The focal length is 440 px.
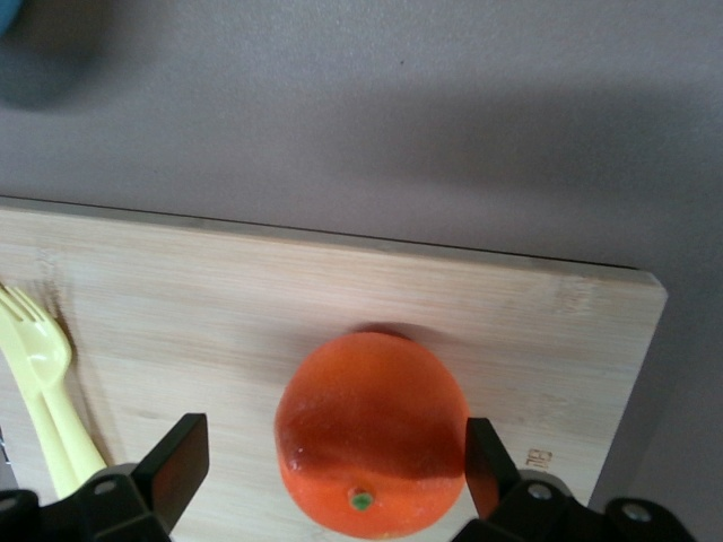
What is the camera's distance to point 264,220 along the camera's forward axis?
188 mm

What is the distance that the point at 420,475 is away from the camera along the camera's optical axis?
0.141 meters

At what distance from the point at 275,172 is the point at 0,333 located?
0.166 m

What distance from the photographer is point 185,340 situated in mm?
205

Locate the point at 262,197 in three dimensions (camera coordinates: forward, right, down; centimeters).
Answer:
(18.3, -4.3, -3.3)

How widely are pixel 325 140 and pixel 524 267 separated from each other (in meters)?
0.090

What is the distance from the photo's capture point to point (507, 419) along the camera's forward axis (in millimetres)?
190

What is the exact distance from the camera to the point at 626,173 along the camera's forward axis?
0.509 feet

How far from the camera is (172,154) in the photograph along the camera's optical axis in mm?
183

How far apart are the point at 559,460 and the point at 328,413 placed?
0.384ft

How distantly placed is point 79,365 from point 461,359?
7.59 inches

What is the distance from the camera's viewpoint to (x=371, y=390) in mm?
145

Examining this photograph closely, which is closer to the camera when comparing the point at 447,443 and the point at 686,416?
the point at 447,443

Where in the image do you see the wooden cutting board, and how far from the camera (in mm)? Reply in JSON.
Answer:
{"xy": [340, 306], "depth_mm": 183}

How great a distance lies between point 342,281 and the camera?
0.586ft

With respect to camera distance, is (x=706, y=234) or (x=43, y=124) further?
(x=43, y=124)

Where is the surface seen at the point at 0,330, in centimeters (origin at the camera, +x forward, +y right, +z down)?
(21.5, -18.1, 2.7)

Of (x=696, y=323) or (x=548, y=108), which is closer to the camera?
(x=548, y=108)
